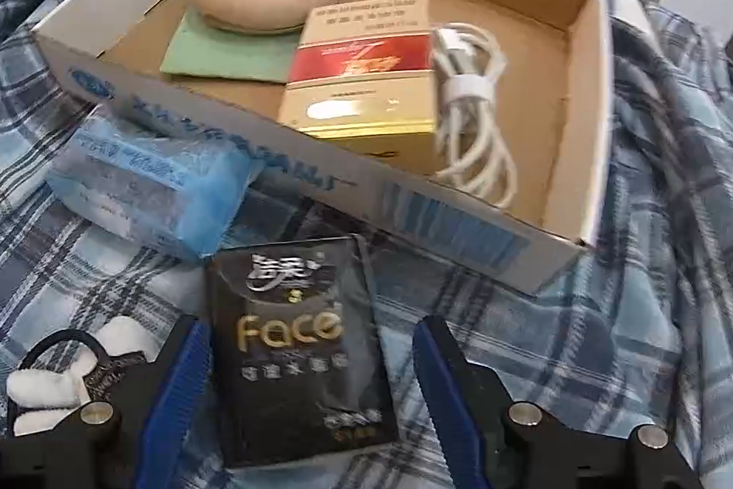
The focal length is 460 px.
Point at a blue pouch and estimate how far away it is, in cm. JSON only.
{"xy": [165, 193], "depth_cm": 14.1}
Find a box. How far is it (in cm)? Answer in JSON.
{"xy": [103, 43], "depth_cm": 21.5}
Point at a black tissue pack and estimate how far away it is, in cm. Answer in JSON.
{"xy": [296, 343], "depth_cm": 11.9}
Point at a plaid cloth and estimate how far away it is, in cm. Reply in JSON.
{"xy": [686, 257], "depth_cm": 14.1}
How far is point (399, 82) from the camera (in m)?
0.153
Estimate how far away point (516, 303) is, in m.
0.139
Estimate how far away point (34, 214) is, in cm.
16.7
